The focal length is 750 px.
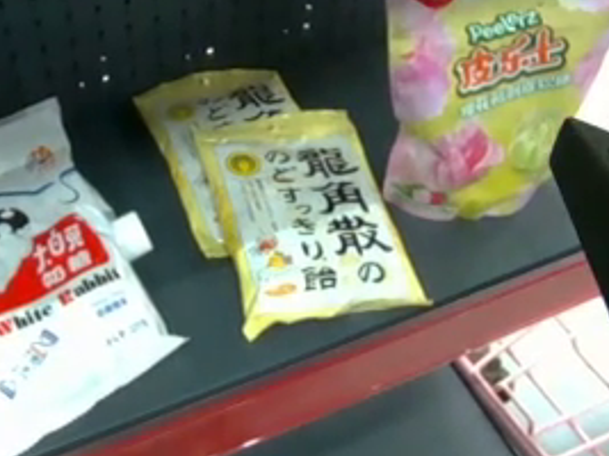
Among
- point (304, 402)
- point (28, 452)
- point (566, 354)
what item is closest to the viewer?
point (28, 452)

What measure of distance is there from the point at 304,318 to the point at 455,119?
17.4cm

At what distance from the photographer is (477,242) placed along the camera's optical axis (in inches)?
23.18

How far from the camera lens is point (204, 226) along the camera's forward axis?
55.7 centimetres

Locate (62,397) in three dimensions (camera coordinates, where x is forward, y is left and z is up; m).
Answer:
(0.457, 0.150, -0.105)

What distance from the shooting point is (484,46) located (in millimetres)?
512

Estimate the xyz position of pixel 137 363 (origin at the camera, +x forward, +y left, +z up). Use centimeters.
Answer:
(48.0, 10.8, -8.7)

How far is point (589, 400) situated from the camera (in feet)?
3.37

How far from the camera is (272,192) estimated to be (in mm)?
561

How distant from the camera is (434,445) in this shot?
909 mm

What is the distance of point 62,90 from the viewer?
60.4cm

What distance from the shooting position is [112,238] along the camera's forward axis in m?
0.51

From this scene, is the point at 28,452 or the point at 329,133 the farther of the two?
the point at 329,133

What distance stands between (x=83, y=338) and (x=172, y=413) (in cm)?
7.4

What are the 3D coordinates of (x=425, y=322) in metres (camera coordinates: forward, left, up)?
(0.549, -0.083, -0.066)

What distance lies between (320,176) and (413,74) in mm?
114

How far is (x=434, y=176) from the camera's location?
22.37 inches

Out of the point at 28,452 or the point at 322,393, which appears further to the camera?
the point at 322,393

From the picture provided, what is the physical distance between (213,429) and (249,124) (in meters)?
0.24

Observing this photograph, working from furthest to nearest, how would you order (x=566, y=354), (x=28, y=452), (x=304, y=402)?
(x=566, y=354)
(x=304, y=402)
(x=28, y=452)

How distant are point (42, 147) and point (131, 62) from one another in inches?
4.99

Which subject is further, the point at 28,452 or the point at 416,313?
the point at 416,313

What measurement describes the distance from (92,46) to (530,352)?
73.4 centimetres
